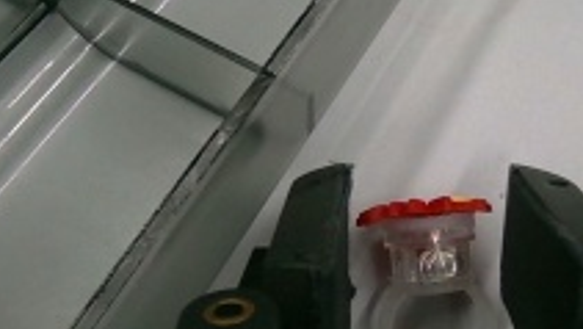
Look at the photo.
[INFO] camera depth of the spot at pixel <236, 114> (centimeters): 7.8
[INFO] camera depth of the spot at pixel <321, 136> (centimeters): 12.6
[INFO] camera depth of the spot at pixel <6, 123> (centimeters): 12.9
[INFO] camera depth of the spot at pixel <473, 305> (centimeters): 10.9
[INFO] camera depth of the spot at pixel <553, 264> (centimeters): 7.2
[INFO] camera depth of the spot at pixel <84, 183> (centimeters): 12.3
